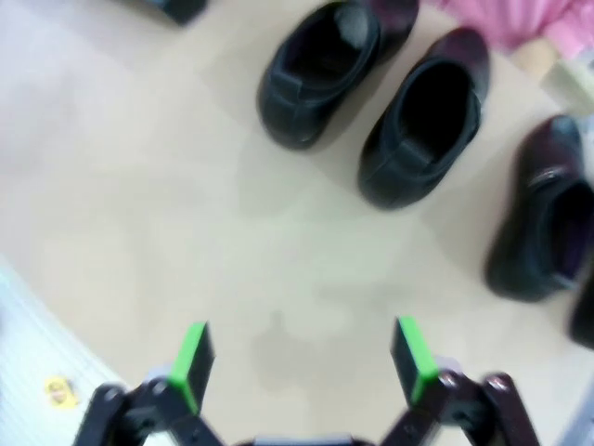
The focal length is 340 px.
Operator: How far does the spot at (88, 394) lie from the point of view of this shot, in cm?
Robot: 42.3 centimeters or so.
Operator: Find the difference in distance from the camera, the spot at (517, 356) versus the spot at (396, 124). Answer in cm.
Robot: by 6.8 centimeters
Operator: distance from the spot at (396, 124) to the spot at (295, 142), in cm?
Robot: Somewhere around 10.3 centimeters.
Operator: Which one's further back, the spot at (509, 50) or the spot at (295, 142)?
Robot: The spot at (509, 50) sits farther back.
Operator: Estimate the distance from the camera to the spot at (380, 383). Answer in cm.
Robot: 30.0 centimeters or so.
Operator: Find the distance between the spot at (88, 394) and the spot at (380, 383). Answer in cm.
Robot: approx 45.0 centimeters
